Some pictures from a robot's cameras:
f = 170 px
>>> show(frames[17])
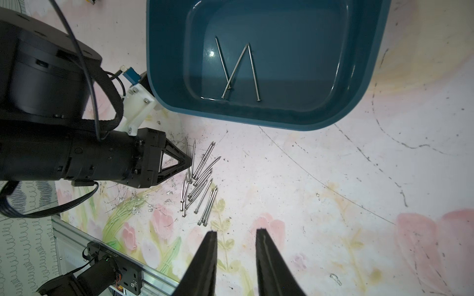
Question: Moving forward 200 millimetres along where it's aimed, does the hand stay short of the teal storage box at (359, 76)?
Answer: no

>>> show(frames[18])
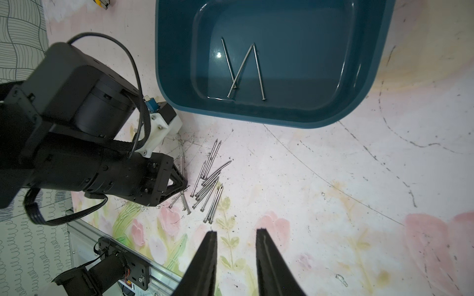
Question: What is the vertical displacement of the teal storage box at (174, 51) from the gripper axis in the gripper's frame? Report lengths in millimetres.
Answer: 93 millimetres up

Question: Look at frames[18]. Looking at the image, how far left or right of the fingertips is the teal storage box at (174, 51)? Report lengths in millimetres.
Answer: 88 millimetres to the left

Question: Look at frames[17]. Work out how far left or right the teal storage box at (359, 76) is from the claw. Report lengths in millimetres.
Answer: 107 millimetres to the right

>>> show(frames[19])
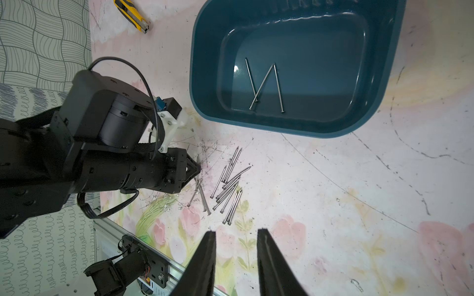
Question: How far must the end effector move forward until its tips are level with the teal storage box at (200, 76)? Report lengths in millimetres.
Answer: 228 millimetres

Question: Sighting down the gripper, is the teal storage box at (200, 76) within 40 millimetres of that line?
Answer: no

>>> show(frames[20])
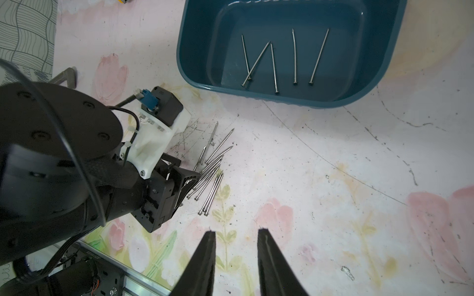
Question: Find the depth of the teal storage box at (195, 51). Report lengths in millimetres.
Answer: 257 millimetres

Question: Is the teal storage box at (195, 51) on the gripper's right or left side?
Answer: left

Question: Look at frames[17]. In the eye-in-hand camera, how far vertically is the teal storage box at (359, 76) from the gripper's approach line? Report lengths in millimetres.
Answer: 73 millimetres up

